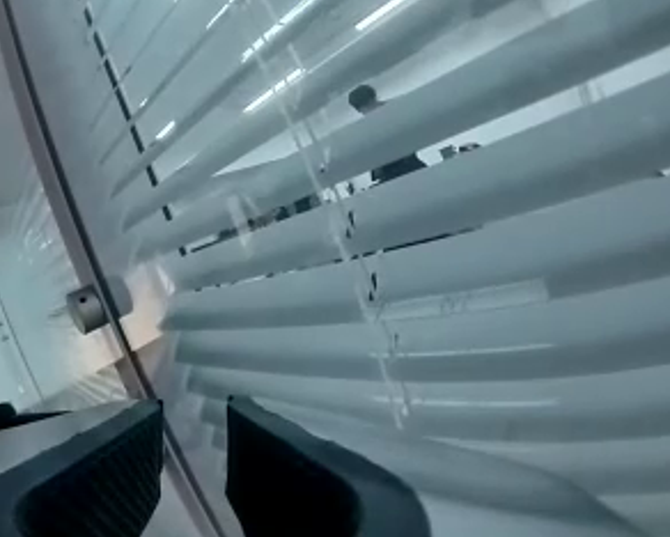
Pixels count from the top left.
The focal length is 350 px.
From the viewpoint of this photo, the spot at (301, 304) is 5.1 inches away.
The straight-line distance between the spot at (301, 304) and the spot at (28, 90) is 9.6 inches.
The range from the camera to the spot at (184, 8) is 4.0 inches.
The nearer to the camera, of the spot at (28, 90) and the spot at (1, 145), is the spot at (28, 90).
